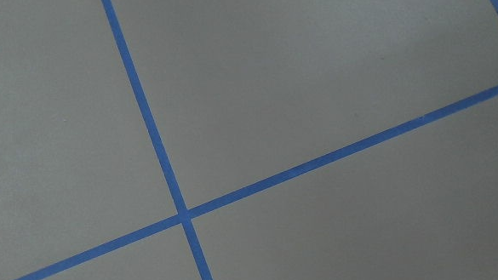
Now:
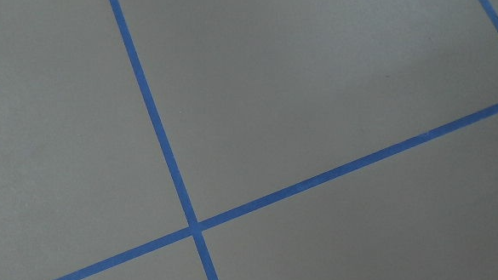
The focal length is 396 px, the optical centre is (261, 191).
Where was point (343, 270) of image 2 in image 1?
[336, 258]
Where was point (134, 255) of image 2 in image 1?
[122, 244]
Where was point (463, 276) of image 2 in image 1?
[458, 263]
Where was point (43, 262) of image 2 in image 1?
[29, 251]
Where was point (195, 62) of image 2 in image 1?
[184, 45]
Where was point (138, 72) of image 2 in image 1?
[125, 56]
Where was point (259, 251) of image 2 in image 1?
[250, 239]
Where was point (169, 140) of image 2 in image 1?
[158, 126]
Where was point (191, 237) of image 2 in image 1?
[180, 225]
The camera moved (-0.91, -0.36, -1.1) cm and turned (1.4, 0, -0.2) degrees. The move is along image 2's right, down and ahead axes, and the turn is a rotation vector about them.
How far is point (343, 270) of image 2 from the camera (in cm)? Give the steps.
Match in image 1: (336, 258)
Lens distortion: small
Corrected for the turn = (336, 258) rotated by (-1.4, 0, 0.2) degrees = (336, 268)
Disparity in x = 336 - 343 = -7 px, too small to triangulate
Estimated depth ≈ 39.9 cm
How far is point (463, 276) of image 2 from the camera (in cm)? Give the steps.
Match in image 1: (458, 263)
Lens distortion: small
Corrected for the turn = (458, 263) rotated by (-1.4, 0, 0.2) degrees = (459, 274)
Disparity in x = 459 - 463 = -4 px, too small to triangulate
Estimated depth ≈ 39.3 cm
